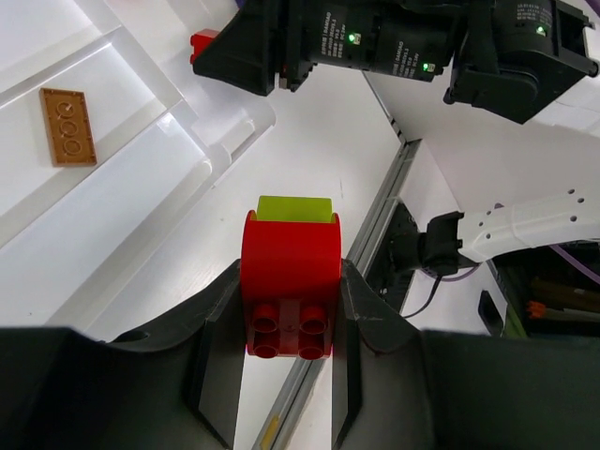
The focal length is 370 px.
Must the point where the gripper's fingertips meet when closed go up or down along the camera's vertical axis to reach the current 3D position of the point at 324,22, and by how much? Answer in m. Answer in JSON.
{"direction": "up", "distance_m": 0.169}

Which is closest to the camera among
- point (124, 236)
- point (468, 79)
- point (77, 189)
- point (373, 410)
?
point (373, 410)

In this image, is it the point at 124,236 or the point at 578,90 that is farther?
the point at 124,236

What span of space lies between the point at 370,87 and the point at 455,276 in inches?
17.10

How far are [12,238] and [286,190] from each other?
11.97 inches

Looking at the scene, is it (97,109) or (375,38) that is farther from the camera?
(97,109)

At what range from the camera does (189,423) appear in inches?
2.91

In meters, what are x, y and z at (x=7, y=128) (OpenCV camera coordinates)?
(-0.230, -0.078, 0.286)

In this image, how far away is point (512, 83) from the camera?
24.7cm

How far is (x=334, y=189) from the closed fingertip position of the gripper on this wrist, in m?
0.434

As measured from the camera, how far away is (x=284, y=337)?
0.128m

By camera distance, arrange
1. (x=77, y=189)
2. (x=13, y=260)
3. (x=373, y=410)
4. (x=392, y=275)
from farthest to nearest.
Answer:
(x=392, y=275) → (x=77, y=189) → (x=13, y=260) → (x=373, y=410)

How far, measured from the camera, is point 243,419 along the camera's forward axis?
0.409 meters

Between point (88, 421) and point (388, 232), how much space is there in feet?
2.044

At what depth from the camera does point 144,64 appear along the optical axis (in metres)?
0.351

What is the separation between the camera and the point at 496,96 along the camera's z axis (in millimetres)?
258

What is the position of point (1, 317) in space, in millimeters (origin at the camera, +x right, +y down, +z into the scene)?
(-221, 66, 270)

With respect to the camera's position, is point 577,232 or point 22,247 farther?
point 577,232

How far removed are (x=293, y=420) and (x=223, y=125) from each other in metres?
0.371

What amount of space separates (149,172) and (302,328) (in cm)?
30.0

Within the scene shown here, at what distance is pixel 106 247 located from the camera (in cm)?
32.7

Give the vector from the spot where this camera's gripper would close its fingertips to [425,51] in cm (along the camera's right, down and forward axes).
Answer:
(9.6, -14.4, 11.3)

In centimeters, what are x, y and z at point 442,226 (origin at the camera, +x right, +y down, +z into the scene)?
(22.0, -0.3, 56.5)

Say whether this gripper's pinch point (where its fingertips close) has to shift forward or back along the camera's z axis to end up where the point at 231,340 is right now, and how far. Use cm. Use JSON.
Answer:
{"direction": "back", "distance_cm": 4.1}

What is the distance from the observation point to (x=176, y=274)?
373 mm

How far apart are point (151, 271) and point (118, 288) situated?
3.4 centimetres

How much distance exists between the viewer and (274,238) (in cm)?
12.0
